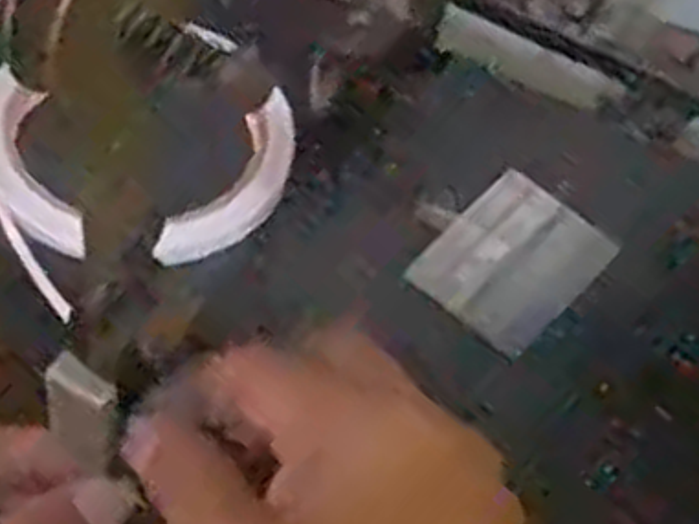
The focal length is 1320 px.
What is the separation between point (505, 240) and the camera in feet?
1.323

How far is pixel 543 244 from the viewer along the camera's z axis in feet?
1.332

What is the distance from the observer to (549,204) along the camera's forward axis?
0.416 meters

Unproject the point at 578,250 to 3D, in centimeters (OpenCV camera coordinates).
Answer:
(6.7, -0.4, 40.6)

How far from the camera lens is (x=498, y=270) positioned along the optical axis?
39.7 cm

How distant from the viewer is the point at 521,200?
41.5 cm

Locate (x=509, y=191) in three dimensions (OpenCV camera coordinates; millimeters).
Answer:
(48, -22, 417)

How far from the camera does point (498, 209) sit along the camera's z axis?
1.351 ft

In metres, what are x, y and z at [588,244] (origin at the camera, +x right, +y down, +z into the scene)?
(0.070, -0.006, 0.408)

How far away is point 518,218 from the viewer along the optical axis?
410 millimetres

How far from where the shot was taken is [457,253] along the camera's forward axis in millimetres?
396

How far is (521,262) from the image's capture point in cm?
39.9

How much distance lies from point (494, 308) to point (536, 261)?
22 millimetres
